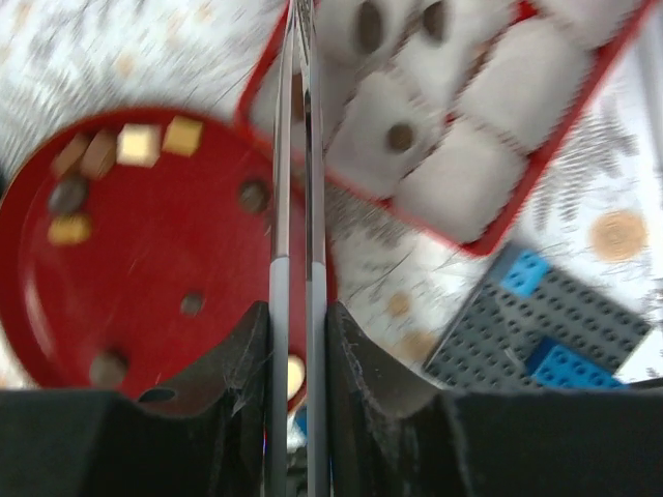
- Estimate, in the real 3D scene, the distance from the point at (x=259, y=335) to the point at (x=39, y=278). (in centimetres) Answer in JSON.
- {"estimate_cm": 37.3}
- what is distance of the point at (x=26, y=211) to the camera
(in centimetres) Answer in JSON.
- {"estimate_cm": 37.0}
- Say how much deeper the point at (x=241, y=148) sits than the point at (x=259, y=335). (in centimetres) Answer in JSON.
- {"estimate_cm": 24.9}
- What's the distance to the point at (x=367, y=33) from the camera position in centimetres? Answer in JSON.
- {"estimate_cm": 32.8}
- How far off is the point at (x=138, y=53) from the point at (x=26, y=211) in centimetres? Answer in JSON.
- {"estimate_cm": 16.8}
- I'd like the distance from the camera to the point at (x=138, y=53). (in centimetres) Answer in JSON.
- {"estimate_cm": 35.3}
- How far is the point at (x=241, y=148) located from the point at (x=367, y=33) in centimetres? Answer in JSON.
- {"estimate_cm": 12.7}
